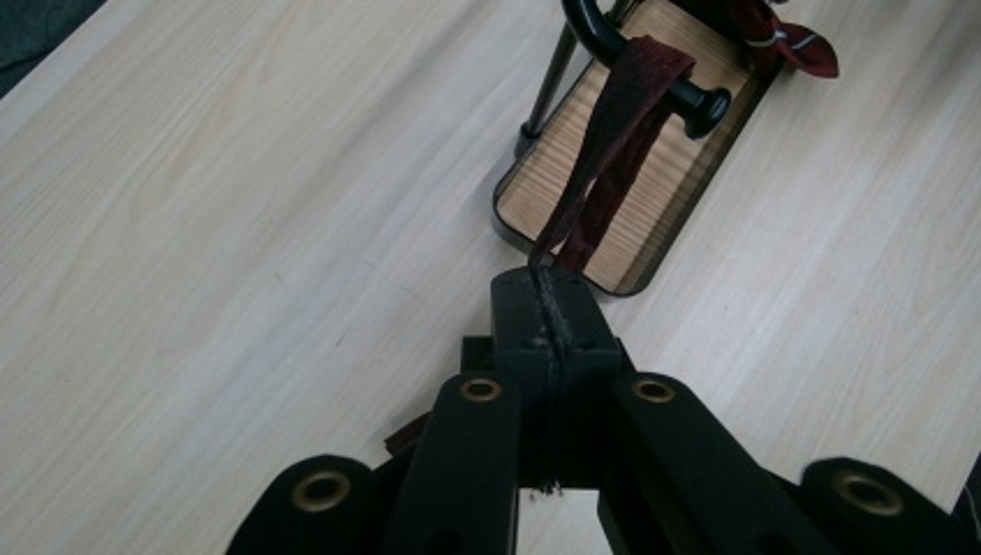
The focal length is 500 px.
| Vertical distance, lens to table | 292 mm. |
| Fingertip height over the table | 180 mm. |
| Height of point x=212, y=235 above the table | 0 mm. |
